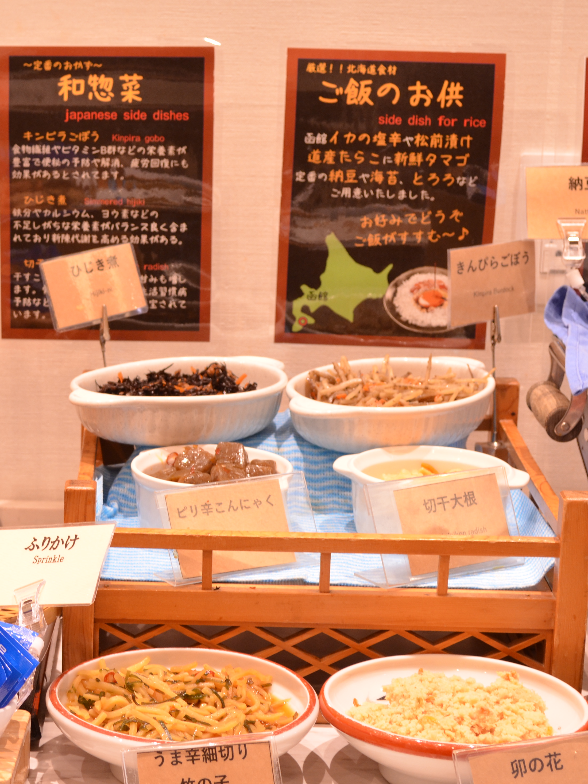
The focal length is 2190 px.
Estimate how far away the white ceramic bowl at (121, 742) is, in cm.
134.9
